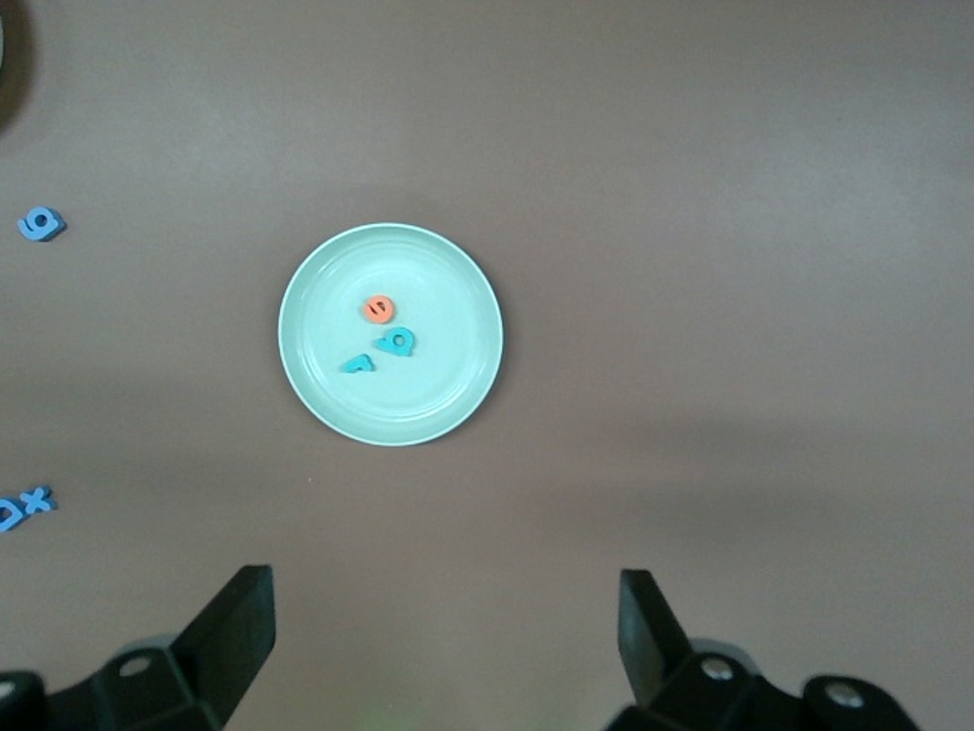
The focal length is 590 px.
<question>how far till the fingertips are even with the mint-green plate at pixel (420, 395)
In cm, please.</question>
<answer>That'd be 38.8 centimeters.</answer>
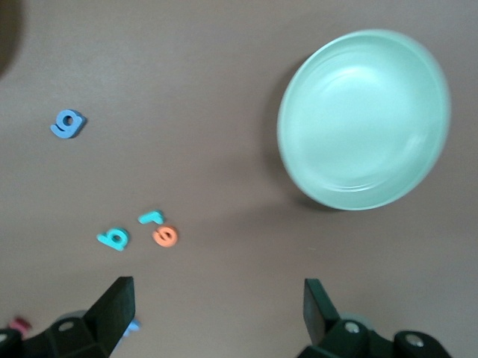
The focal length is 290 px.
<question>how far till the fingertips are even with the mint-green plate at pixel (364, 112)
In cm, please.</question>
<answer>That'd be 18.9 centimeters.</answer>
